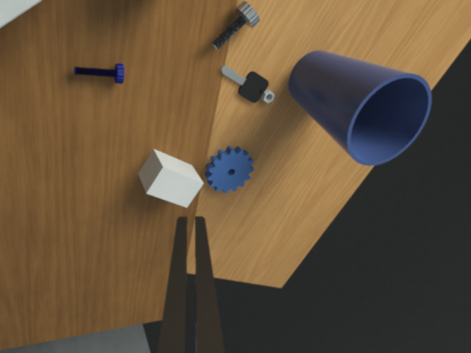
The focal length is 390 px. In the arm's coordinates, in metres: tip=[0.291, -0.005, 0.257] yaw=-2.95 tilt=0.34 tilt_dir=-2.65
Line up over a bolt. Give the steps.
Bolt: pixel (104, 72)
Spot straight below the gripper: (113, 74)
Error right in the image ≈ -0.008 m
Error up in the image ≈ 0.006 m
Image right, in the arm's axes = (cos(yaw), sin(yaw)) = (cos(-2.95), sin(-2.95)) = (-0.982, -0.190)
Image up, in the arm's axes = (-sin(yaw), cos(yaw)) = (0.190, -0.982)
Move = error right × image right + error up × image up = -0.008 × (-0.982, -0.190) + 0.006 × (0.190, -0.982) = (0.009, -0.004) m
Goal = tip + move = (0.291, -0.005) + (0.009, -0.004) = (0.300, -0.009) m
Distance to move = √(0.009² + (-0.004)²) = 0.010 m
Already lined up (within 0.02 m)? 0.010 < 0.02, so yes
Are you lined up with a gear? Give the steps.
Gear: pixel (229, 169)
Spot straight below the gripper: (113, 74)
Error right in the image ≈ 0.097 m
Error up in the image ≈ -0.100 m
Image right, in the arm's axes = (cos(yaw), sin(yaw)) = (cos(-2.95), sin(-2.95)) = (-0.982, -0.190)
Image up, in the arm's axes = (-sin(yaw), cos(yaw)) = (0.190, -0.982)
Move = error right × image right + error up × image up = 0.097 × (-0.982, -0.190) + (-0.100) × (0.190, -0.982) = (-0.114, 0.080) m
Goal = tip + move = (0.291, -0.005) + (-0.114, 0.080) = (0.177, 0.075) m
Distance to move = √((-0.114)² + 0.080²) = 0.139 m
Lined up (within 0.02 m)? 0.139 ≥ 0.02, so no
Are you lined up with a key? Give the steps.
Key: pixel (248, 84)
Spot straight below the gripper: (113, 74)
Error right in the image ≈ 0.112 m
Error up in the image ≈ -0.020 m
Image right, in the arm's axes = (cos(yaw), sin(yaw)) = (cos(-2.95), sin(-2.95)) = (-0.982, -0.190)
Image up, in the arm's axes = (-sin(yaw), cos(yaw)) = (0.190, -0.982)
Move = error right × image right + error up × image up = 0.112 × (-0.982, -0.190) + (-0.020) × (0.190, -0.982) = (-0.114, -0.002) m
Goal = tip + move = (0.291, -0.005) + (-0.114, -0.002) = (0.177, -0.007) m
Distance to move = √((-0.114)² + (-0.002)²) = 0.114 m
Lined up (within 0.02 m)? 0.114 ≥ 0.02, so no
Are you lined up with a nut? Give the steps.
Nut: pixel (269, 98)
Spot straight below the gripper: (113, 74)
Error right in the image ≈ 0.136 m
Error up in the image ≈ -0.035 m
Image right, in the arm's axes = (cos(yaw), sin(yaw)) = (cos(-2.95), sin(-2.95)) = (-0.982, -0.190)
Image up, in the arm's axes = (-sin(yaw), cos(yaw)) = (0.190, -0.982)
Move = error right × image right + error up × image up = 0.136 × (-0.982, -0.190) + (-0.035) × (0.190, -0.982) = (-0.140, 0.009) m
Goal = tip + move = (0.291, -0.005) + (-0.140, 0.009) = (0.151, 0.004) m
Distance to move = √((-0.140)² + 0.009²) = 0.140 m
Lined up (within 0.02 m)? 0.140 ≥ 0.02, so no
